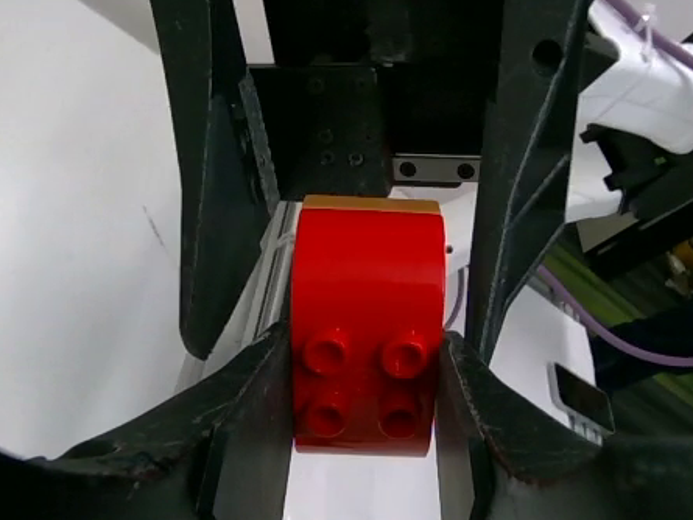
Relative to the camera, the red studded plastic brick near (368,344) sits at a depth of 13.0 cm.
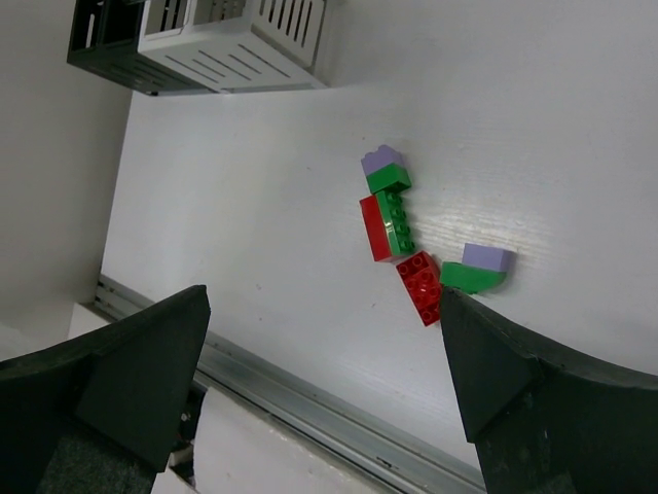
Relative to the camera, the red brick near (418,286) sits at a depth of 37.1 cm.
